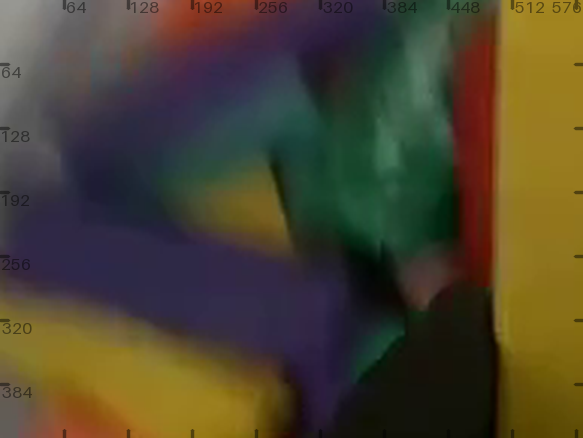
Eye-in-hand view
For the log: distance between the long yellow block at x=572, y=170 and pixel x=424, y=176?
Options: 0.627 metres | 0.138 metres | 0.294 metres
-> 0.138 metres
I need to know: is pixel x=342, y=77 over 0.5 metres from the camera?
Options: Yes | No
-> No
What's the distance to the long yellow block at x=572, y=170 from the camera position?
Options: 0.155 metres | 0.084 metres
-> 0.084 metres
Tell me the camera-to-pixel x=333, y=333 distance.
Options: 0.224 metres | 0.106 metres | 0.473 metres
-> 0.224 metres
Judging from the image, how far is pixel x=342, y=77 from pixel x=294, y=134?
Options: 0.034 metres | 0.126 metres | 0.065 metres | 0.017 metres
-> 0.017 metres
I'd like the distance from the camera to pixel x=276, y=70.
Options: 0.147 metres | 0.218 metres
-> 0.218 metres
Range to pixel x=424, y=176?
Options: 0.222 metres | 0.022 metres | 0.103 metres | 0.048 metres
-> 0.222 metres
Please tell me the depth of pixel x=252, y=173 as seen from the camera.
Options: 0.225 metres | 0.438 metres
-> 0.225 metres
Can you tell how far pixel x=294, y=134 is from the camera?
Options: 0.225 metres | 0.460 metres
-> 0.225 metres
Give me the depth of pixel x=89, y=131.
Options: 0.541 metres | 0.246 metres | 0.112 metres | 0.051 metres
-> 0.246 metres
